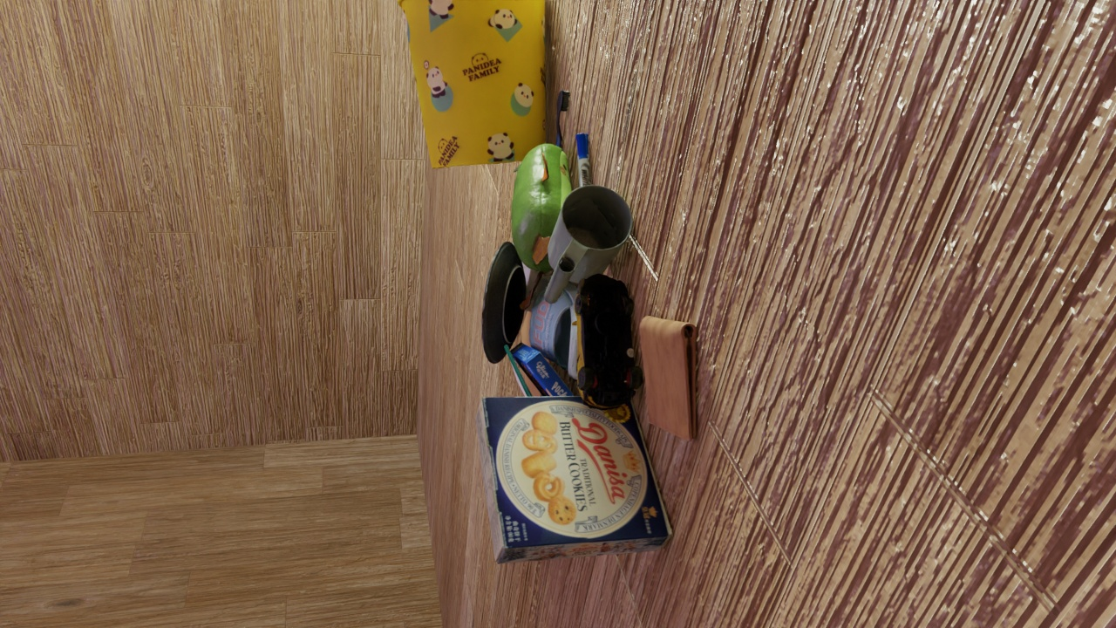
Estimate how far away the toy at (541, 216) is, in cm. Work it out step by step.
Endpoints: (551, 143), (525, 275)
Actual size ≈ 18.5 cm
Apparent size = √((551 - 525)² + (275 - 143)²) = 135 px
Focal length ≈ 800 px
Depth = focal length · actual size / apparent size = 800 · 18.5 / 135 = 109.6 cm
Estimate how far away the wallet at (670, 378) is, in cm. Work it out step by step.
Endpoints: (667, 319), (667, 432)
Actual size ≈ 11.3 cm
Apparent size = 432 - 319 = 113 px
Depth = focal length · actual size / apparent size = 800 · 11.3 / 113 = 80.0 cm
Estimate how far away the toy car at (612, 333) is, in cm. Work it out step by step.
Endpoints: (604, 274), (609, 409)
Actual size ≈ 15.4 cm
Apparent size = √((609 - 604)² + (409 - 274)²) = 135 px
Depth = focal length · actual size / apparent size = 800 · 15.4 / 135 = 91.3 cm
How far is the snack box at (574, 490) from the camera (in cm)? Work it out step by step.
Endpoints: (484, 481), (657, 481)
Actual size ≈ 18.7 cm
Apparent size = 657 - 484 = 173 px
Depth = focal length · actual size / apparent size = 800 · 18.7 / 173 = 86.5 cm
